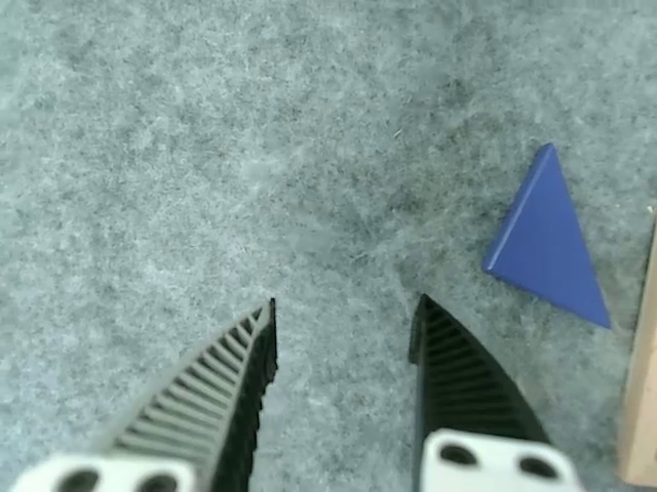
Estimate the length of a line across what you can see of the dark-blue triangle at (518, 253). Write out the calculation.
Physical size: about 3.5 cm
Opposite edges: (481, 266), (581, 234)
Size in pixels = sqrt((581 - 481)^2 + (266 - 234)^2) = 105 px
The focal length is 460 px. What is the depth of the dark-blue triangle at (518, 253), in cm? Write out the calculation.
Distance = focal length * physical size / size in pixels = 460 * 3.5 / 105 = 15.3 cm
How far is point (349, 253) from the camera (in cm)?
16.7
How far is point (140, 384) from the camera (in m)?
0.167
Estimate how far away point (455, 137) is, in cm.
16.4
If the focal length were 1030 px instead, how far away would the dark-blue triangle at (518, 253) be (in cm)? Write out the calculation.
Distance = focal length * physical size / size in pixels = 1030 * 3.5 / 105 = 34.3 cm
